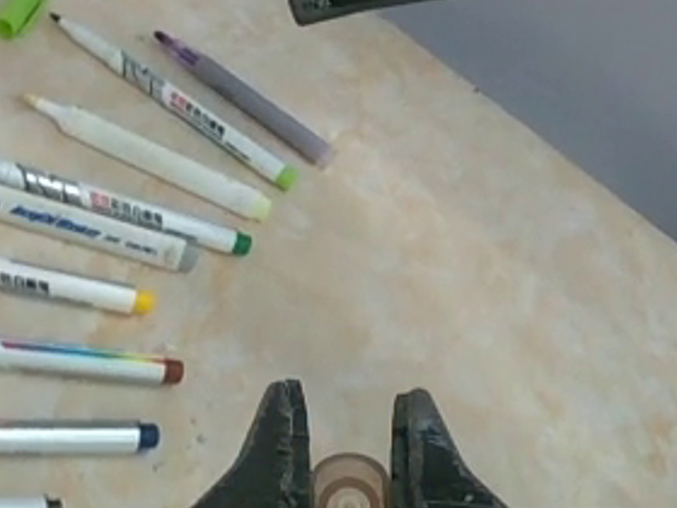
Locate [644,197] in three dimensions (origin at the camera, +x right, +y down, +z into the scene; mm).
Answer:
(212, -39, 654)

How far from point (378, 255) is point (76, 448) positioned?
0.186 metres

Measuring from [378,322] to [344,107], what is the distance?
14.5cm

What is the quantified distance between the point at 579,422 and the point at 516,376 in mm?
37

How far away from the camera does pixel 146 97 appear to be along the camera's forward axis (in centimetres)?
44.0

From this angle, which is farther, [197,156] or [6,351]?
[197,156]

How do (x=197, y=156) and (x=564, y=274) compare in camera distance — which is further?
(x=564, y=274)

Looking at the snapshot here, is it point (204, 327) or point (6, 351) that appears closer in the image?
point (6, 351)

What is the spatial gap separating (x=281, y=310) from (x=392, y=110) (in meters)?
0.182

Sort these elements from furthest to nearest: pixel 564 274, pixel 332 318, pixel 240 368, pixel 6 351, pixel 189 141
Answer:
pixel 564 274
pixel 189 141
pixel 332 318
pixel 240 368
pixel 6 351

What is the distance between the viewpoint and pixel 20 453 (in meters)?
0.299

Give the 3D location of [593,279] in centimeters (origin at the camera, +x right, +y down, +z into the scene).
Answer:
(14.2, 1.4, 52.3)

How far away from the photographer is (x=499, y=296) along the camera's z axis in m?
0.472

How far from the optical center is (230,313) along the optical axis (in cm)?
38.0

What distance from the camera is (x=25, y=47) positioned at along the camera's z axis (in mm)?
422

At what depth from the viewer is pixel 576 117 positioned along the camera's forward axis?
641 millimetres

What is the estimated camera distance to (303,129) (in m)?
0.463

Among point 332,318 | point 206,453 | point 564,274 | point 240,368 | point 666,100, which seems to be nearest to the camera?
point 206,453

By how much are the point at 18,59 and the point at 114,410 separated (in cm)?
17.6

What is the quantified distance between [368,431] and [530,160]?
0.257 m

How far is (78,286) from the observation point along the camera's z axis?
34.1cm

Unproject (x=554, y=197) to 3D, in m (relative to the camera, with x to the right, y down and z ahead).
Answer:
(0.128, -0.033, 0.560)

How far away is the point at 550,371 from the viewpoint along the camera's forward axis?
45.4cm
